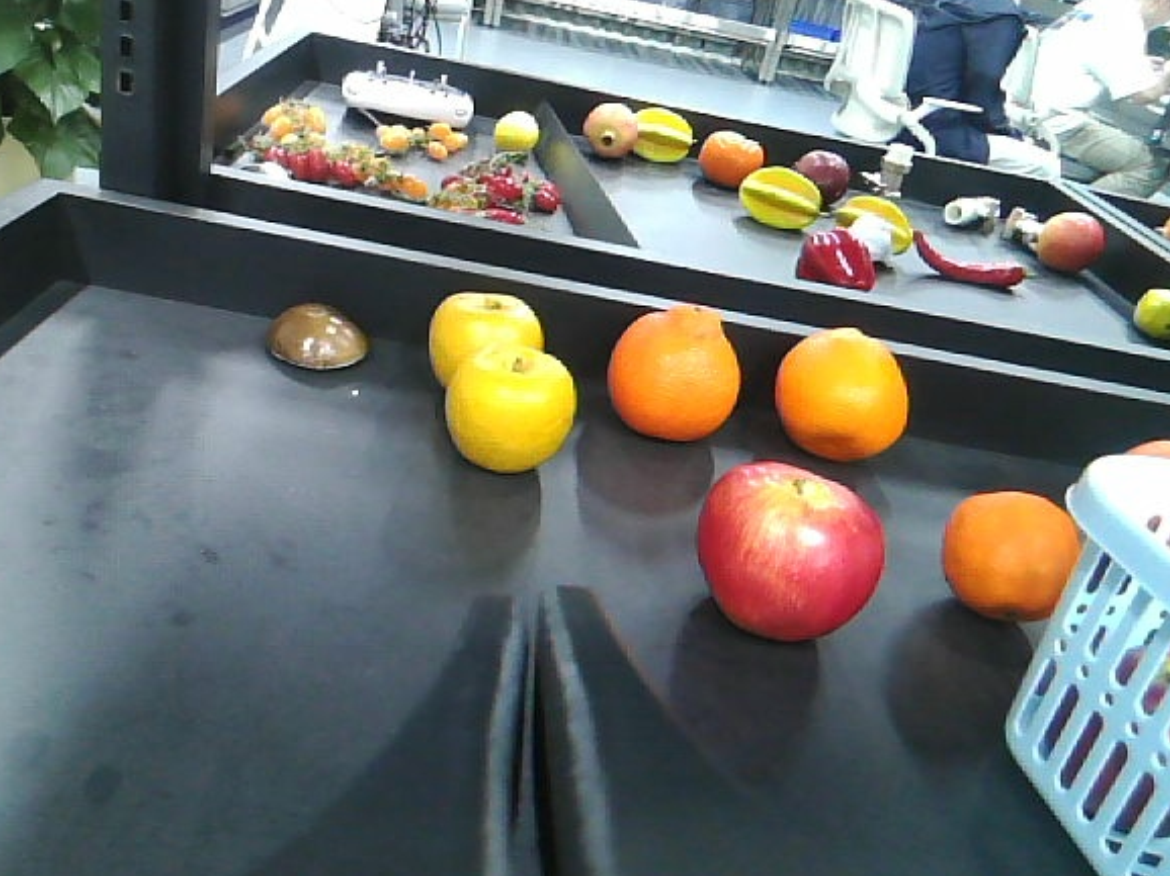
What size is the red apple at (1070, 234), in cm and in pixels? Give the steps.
Physical size ≈ 7.7 cm
Opposite edges: (1070, 213), (1070, 272)
Apparent size = 272 - 213 = 59 px
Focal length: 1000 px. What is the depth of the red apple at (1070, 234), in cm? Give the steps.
Distance from the camera = focal length * physical size / apparent size = 1000 * 7.7 / 59 = 130.5 cm
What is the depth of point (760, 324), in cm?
78.3
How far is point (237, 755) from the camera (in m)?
0.413
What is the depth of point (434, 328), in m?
0.705
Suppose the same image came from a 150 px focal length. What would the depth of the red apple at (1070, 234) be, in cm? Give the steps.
Distance from the camera = focal length * physical size / apparent size = 150 * 7.7 / 59 = 19.6 cm
